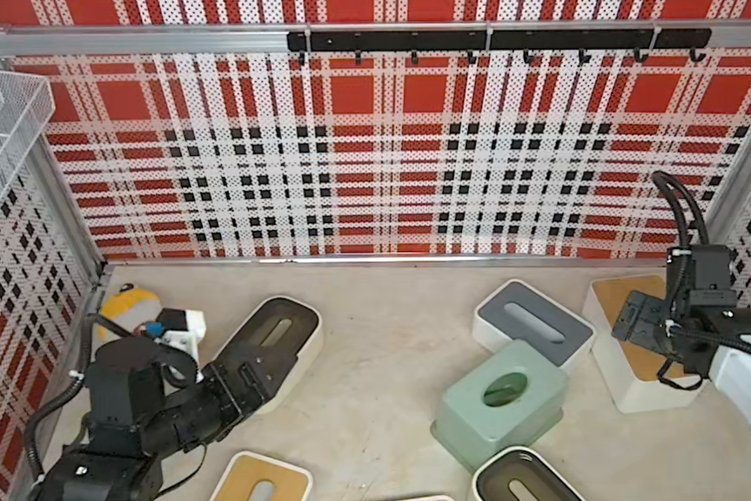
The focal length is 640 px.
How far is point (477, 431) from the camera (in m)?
0.895
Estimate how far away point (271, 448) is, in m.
0.985
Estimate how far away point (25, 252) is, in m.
1.057
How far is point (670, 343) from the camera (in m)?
0.699
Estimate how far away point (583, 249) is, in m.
1.262
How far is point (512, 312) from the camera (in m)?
1.099
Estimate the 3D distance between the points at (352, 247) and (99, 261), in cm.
50.3
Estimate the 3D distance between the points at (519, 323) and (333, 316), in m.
0.318
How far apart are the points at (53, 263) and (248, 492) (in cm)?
59.1
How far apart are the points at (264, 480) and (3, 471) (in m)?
0.424
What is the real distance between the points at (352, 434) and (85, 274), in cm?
64.2
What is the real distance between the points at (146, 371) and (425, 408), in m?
0.545
